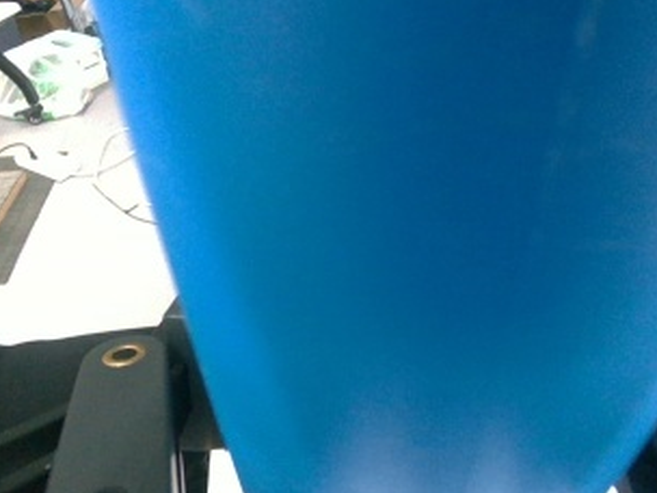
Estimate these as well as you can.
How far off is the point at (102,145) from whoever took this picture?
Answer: 2.185 m
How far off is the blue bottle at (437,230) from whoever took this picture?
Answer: 0.046 m
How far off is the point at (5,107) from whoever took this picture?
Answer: 2.480 m
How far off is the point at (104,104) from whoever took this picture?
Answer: 2.521 m
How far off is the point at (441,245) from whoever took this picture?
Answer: 0.047 m
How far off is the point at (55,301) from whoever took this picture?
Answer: 1.469 m
